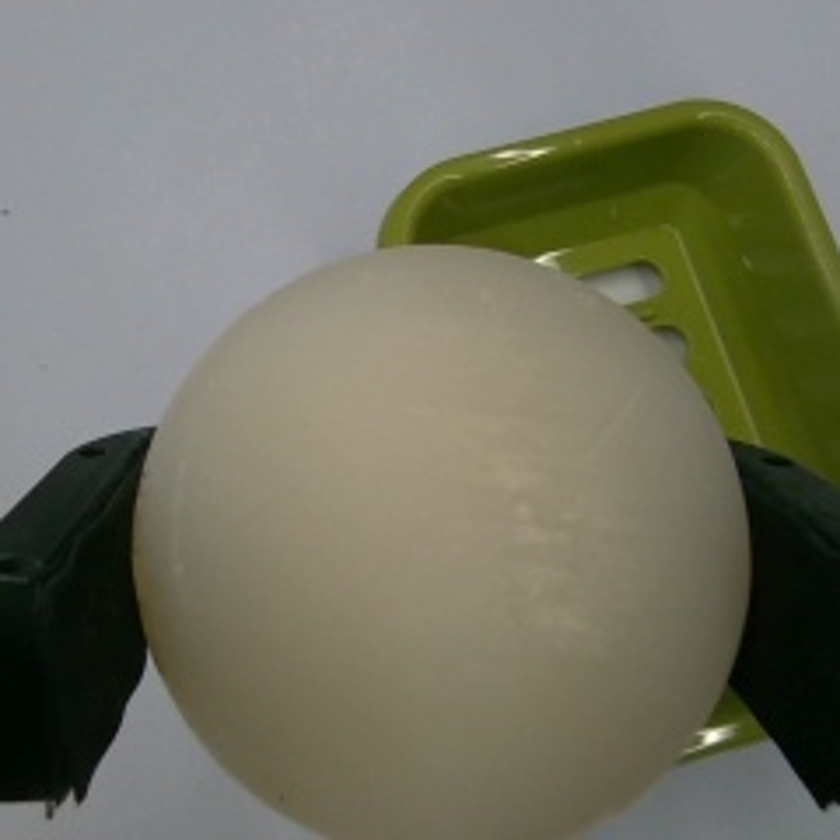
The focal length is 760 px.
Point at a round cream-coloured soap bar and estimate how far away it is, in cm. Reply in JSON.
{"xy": [442, 533], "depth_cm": 7.1}
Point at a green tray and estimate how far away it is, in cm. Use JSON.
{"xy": [659, 201], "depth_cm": 18.2}
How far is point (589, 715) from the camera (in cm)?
7.0
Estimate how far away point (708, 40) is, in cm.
21.0
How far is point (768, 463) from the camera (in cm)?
8.6
